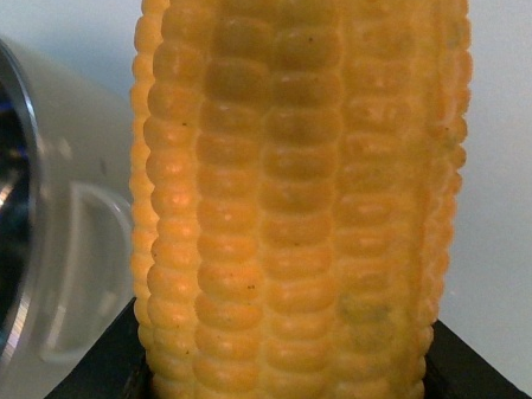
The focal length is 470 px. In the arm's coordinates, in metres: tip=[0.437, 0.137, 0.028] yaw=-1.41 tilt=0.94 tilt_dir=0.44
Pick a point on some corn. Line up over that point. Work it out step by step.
Corn: at (301, 187)
Going straight down, the gripper lands at: (267, 275)
Offset right in the image ≈ 0.017 m
Offset up in the image ≈ 0.004 m
Image right, in the arm's axes = (cos(yaw), sin(yaw)) = (cos(-1.41), sin(-1.41)) = (0.160, -0.987)
Image up, in the arm's axes = (-sin(yaw), cos(yaw)) = (0.987, 0.160)
Move = offset right · image right + offset up · image up = 0.017 · (0.160, -0.987) + 0.004 · (0.987, 0.160) = (0.007, -0.016) m
Goal = tip + move = (0.437, 0.137) + (0.007, -0.016) = (0.444, 0.121) m
Length of the move = √(0.007² + (-0.016)²) = 0.017 m
Already lined up (within 0.02 m)? 0.017 < 0.02, so yes
